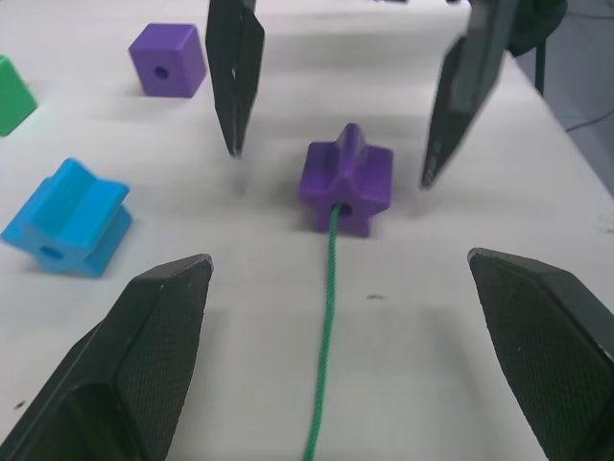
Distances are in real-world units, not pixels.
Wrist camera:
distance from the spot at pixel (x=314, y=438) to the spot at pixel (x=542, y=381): 5.5 centimetres
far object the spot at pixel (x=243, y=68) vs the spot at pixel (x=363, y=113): The spot at pixel (x=363, y=113)
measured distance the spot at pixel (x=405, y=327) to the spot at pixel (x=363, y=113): 11.4 centimetres
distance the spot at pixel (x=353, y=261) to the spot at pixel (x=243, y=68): 7.9 centimetres
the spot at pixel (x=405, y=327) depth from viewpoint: 11.5 centimetres
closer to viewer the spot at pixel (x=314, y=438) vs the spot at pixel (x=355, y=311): The spot at pixel (x=314, y=438)
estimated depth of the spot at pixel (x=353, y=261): 13.0 centimetres
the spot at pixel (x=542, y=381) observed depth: 7.0 centimetres
